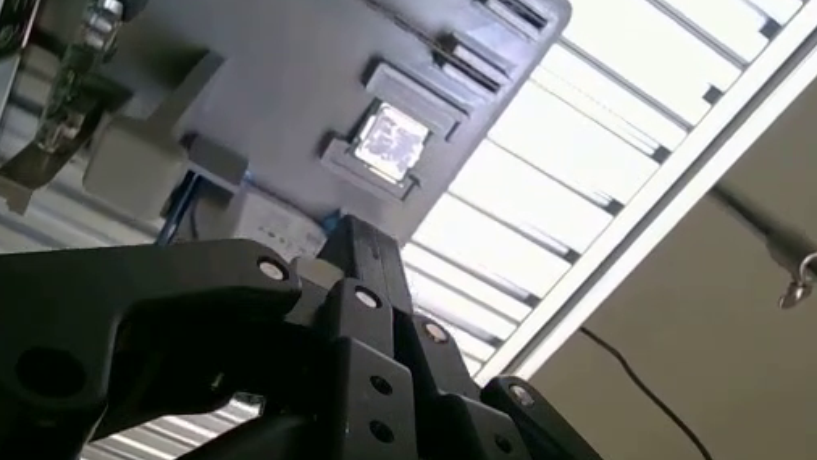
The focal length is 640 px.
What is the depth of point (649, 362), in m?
1.488
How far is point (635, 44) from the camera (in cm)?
33.8
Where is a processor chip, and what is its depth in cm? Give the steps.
Position in the image: (393, 139)
Edge pixels: (374, 170), (407, 115)
Size in pixels = √((407 − 374)² + (170 − 115)²) = 64 px
Physical size ≈ 3.5 cm
Depth = focal length × physical size ÷ size in pixels = 640 × 3.5 ÷ 64 = 35.0 cm
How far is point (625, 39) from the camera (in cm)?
33.6
